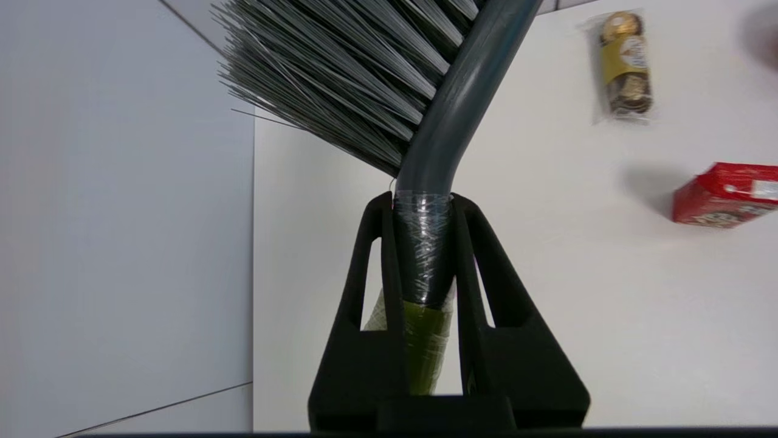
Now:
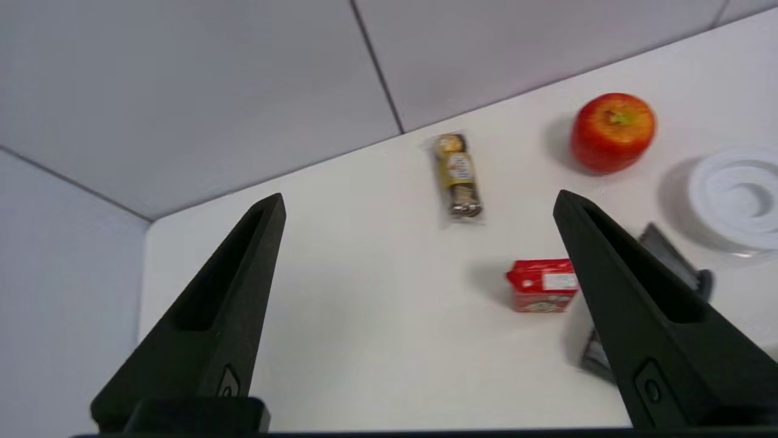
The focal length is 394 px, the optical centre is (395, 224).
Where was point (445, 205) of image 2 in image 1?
[607, 98]
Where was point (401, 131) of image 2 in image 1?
[555, 7]
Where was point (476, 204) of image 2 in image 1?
[649, 99]
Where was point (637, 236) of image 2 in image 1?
out of view
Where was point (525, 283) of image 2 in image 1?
[727, 189]
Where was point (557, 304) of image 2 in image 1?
[740, 217]
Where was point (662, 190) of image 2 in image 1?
out of view
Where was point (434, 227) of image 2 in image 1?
[587, 122]
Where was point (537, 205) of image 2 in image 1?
[719, 107]
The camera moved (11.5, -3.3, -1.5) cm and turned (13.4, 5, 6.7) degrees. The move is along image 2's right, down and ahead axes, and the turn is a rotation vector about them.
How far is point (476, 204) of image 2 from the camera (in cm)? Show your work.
Same point in image 1: (649, 99)
Lens distortion: small
Without the rotation = (649, 99) rotated by (-13.4, -5, -6.7) degrees = (582, 175)
Disparity in x = 582 - 476 = 106 px
Pixels from centre = 582 - 395 = 187 px
Depth = (focal length × move right - pixels from centre × move ahead) / disparity = (394 × 11.5 - 187 × (-1.5)) / 106 = (4531 - (-280.5)) / 106 = 4811.5 / 106 = 45.4 cm
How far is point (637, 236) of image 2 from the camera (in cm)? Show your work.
Same point in image 1: out of view, so can't triangulate
Depth ≈ 41.1 cm
